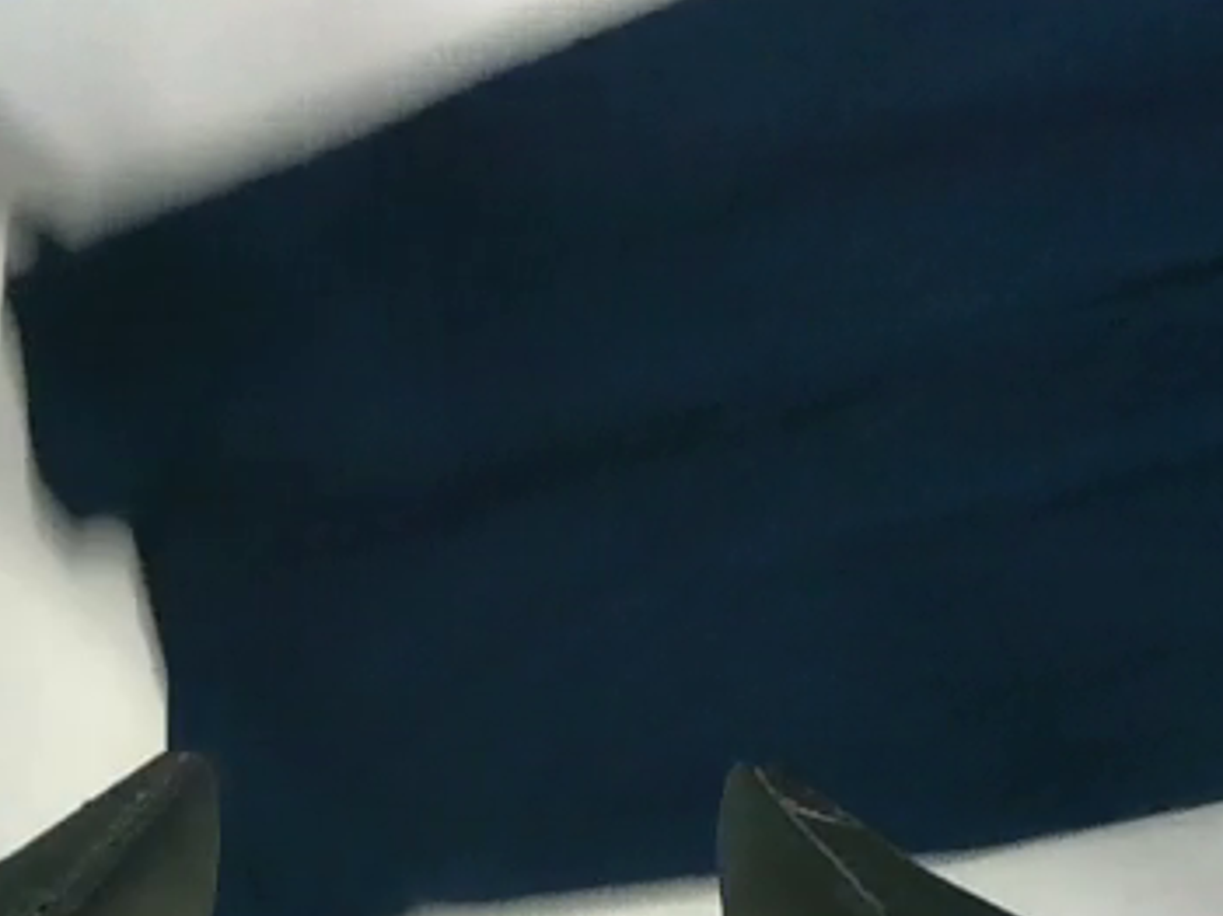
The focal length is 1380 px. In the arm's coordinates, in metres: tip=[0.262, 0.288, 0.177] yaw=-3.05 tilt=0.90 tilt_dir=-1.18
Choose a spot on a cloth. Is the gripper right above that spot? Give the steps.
Cloth: pixel (1001, 372)
Going straight down, the gripper lands at: (748, 688)
Gap right in the picture ≈ 0.055 m
Gap up in the picture ≈ 0.069 m
Picture right, in the arm's axes = (cos(yaw), sin(yaw)) = (cos(-3.05), sin(-3.05)) = (-0.996, -0.091)
Picture up, in the arm's axes = (-sin(yaw), cos(yaw)) = (0.091, -0.996)
Move = gap right × picture right + gap up × picture up = 0.055 × (-0.996, -0.091) + 0.069 × (0.091, -0.996) = (-0.049, -0.074) m
Target = tip + move = (0.262, 0.288) + (-0.049, -0.074) = (0.213, 0.214) m
Length of the move = √((-0.049)² + (-0.074)²) = 0.089 m
Lined up (within 0.02 m)? 0.089 ≥ 0.02, so no
